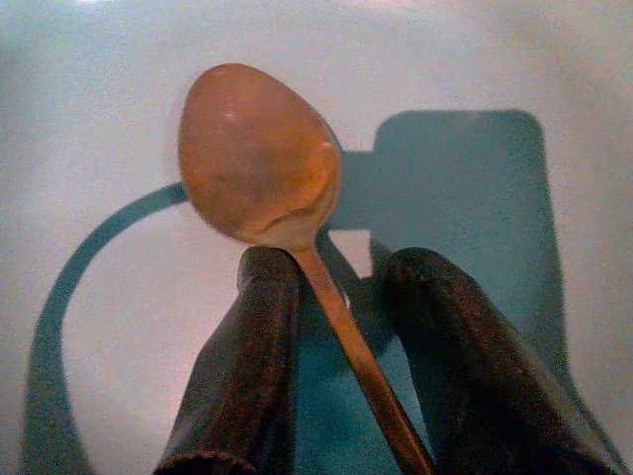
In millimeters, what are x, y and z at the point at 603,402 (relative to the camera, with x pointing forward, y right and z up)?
(75, 54, -32)

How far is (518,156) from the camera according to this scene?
0.355 feet

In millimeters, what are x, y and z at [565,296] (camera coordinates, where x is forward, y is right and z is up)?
(96, 60, -15)

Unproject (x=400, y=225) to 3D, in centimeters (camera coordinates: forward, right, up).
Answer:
(10.7, 2.2, 0.2)

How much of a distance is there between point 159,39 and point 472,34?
88 mm

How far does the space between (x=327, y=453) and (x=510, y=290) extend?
0.058 m

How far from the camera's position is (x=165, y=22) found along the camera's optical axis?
111mm

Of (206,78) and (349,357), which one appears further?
(206,78)

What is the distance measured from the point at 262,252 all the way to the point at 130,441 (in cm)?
4.9

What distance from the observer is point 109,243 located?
102mm

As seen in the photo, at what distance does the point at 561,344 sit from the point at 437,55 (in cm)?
8.2

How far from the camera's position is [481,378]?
0.064 metres

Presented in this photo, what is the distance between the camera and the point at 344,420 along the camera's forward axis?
0.083 metres

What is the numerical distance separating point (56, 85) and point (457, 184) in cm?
11.3

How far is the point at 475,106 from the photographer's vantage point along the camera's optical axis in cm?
11.2

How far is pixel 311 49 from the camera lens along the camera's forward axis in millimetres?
112

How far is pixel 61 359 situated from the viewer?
90mm

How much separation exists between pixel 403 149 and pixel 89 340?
0.092 m

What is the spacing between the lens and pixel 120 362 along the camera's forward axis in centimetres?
8.6
